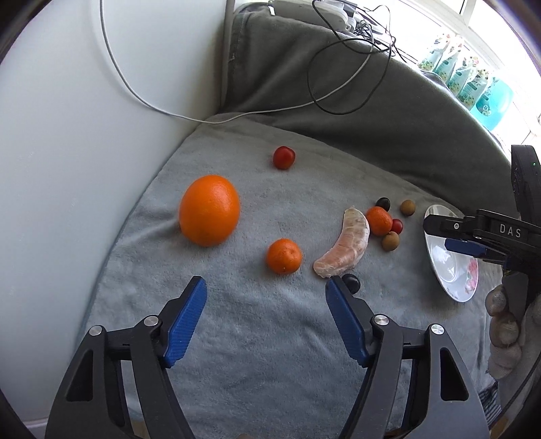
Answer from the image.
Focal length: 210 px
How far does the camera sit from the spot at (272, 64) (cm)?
Approximately 26.5 cm.
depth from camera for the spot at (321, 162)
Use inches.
Approximately 12.2 in.
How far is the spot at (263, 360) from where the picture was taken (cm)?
Approximately 16.8 cm.
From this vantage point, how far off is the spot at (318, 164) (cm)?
Approximately 30.6 cm.
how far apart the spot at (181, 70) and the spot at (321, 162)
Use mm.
Approximately 251 mm.
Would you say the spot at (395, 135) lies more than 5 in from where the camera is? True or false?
True.
